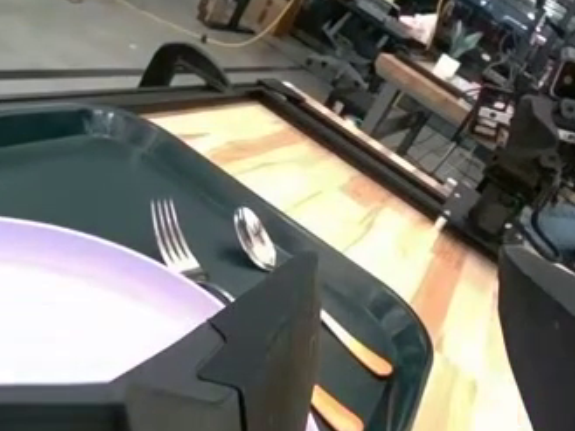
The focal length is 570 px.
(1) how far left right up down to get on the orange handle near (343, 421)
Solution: Left: 1.8 cm, down: 19.9 cm.
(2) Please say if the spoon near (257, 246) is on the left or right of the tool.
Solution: Left.
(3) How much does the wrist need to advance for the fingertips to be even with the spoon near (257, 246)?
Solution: Around 30.6 cm.
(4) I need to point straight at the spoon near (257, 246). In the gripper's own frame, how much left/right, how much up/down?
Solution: Left: 8.8 cm, down: 15.1 cm.
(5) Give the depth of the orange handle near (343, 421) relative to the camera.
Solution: Around 33.8 cm.
